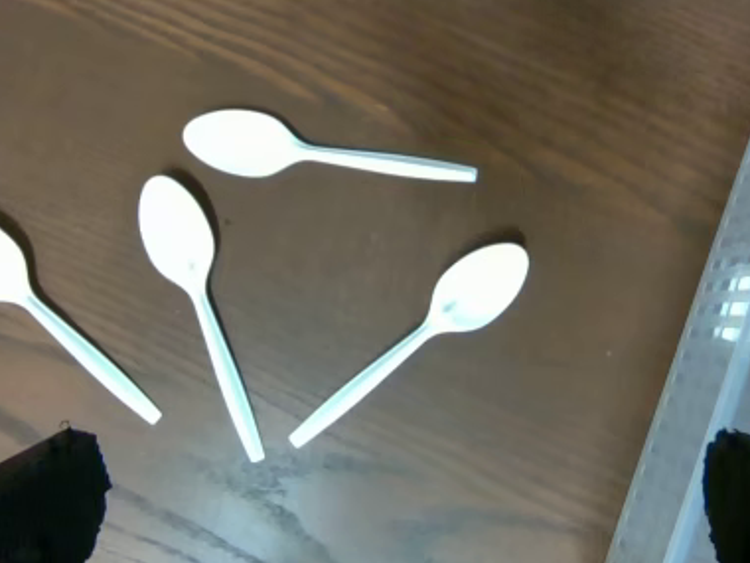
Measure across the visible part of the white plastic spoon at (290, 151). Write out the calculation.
True size: about 14.3 cm
Edge pixels: (184, 130), (428, 179)
Size in pixels = sqrt((428 - 184)^2 + (179 - 130)^2) = 249 px
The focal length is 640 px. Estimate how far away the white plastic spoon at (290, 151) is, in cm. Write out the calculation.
Depth = focal length * true size / size in pixels = 640 * 14.3 / 249 = 36.8 cm
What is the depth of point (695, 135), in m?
0.382
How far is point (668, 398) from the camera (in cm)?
35.8
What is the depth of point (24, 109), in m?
0.378
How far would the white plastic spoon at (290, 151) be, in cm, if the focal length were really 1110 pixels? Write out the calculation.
Depth = focal length * true size / size in pixels = 1110 * 14.3 / 249 = 63.7 cm
